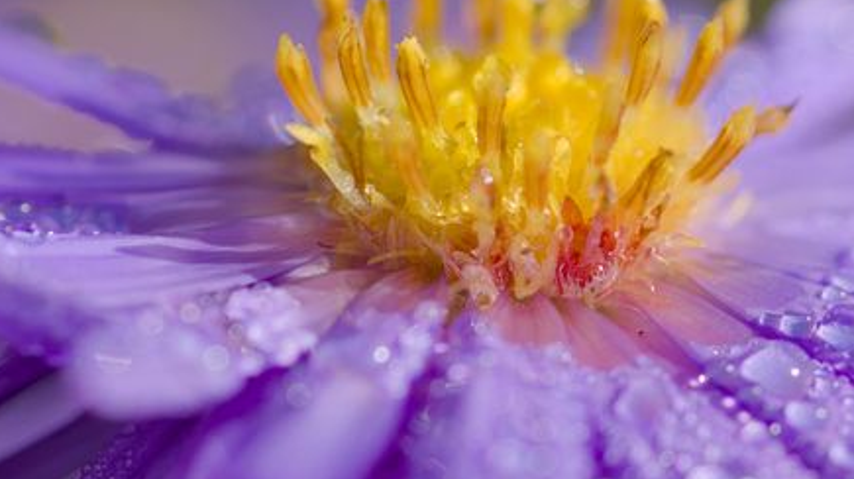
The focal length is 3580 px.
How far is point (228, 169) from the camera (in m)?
0.08
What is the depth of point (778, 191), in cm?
8.2
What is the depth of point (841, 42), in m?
0.09
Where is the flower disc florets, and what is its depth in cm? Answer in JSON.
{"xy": [513, 124], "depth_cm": 7.9}
